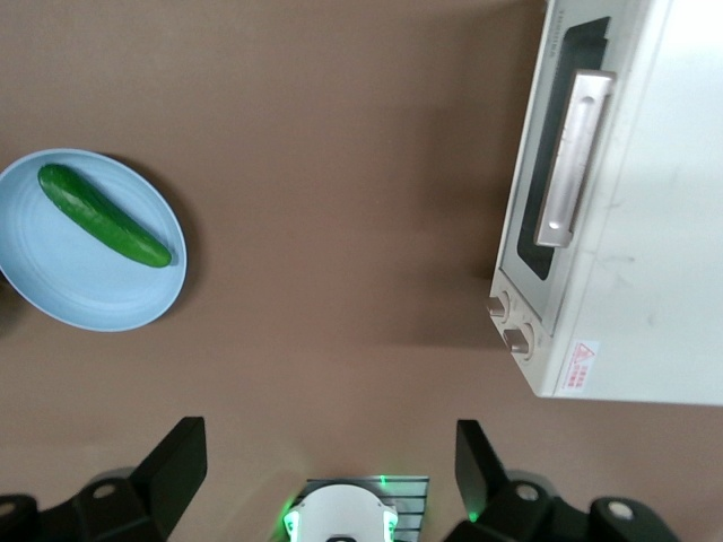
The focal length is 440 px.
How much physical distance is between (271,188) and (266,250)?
0.080 m

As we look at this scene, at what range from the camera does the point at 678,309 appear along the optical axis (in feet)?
1.190

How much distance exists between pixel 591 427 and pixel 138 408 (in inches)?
27.39

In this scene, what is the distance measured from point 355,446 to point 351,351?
17.6cm

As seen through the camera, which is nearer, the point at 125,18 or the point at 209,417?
the point at 125,18

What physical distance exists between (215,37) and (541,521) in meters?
0.512

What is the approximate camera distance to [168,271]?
1.779 ft

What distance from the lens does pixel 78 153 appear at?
18.62 inches

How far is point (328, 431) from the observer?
666mm

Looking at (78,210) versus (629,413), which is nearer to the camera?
(78,210)

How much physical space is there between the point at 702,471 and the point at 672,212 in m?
0.652

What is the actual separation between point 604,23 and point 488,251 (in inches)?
11.23

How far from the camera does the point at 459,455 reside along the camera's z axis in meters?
0.136

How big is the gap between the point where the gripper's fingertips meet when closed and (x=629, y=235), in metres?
0.292

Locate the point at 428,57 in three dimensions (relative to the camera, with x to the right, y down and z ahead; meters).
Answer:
(0.068, -0.234, 0.472)

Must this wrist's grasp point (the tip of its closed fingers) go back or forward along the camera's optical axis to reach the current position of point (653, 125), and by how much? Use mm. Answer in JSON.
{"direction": "forward", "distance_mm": 148}

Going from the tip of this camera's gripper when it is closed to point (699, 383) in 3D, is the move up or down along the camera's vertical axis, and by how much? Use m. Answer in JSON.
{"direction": "down", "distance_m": 0.049}

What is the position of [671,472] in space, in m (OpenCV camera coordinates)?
(0.517, 0.341, 0.731)

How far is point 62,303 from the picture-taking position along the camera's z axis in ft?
1.795

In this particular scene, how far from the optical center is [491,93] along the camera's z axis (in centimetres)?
48.8

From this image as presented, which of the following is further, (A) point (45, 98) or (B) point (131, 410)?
(B) point (131, 410)

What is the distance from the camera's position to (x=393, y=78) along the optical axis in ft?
1.569

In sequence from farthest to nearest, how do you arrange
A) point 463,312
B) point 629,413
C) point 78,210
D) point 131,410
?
point 629,413, point 131,410, point 463,312, point 78,210

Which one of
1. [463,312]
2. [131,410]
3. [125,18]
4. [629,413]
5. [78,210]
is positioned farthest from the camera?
[629,413]

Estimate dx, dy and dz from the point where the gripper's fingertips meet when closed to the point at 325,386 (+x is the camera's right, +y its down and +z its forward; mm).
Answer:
(-50, 114, 479)

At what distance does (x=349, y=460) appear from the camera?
691mm

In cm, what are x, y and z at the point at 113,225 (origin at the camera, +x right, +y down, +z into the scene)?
(-28.5, -5.2, 48.7)
